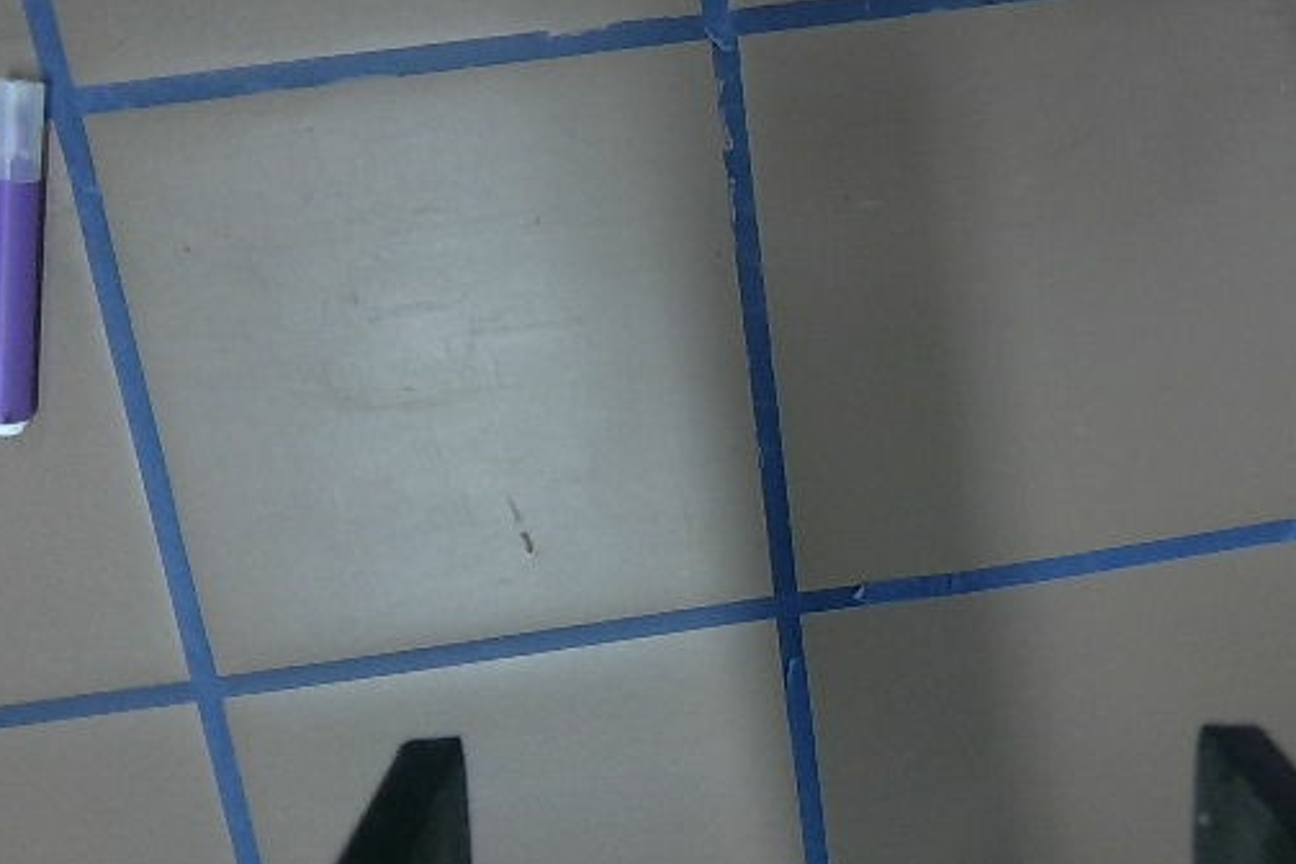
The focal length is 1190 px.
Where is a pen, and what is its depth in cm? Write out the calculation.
Location: (19, 99)
Endpoints: (9, 436), (20, 81)
Size in pixels = √((20 - 9)² + (436 - 81)²) = 355 px
Physical size ≈ 13.2 cm
Distance from the camera = focal length · physical size / size in pixels = 1190 · 13.2 / 355 = 44.2 cm
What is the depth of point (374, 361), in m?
0.46
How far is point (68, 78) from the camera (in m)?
0.43
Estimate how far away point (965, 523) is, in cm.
50.0
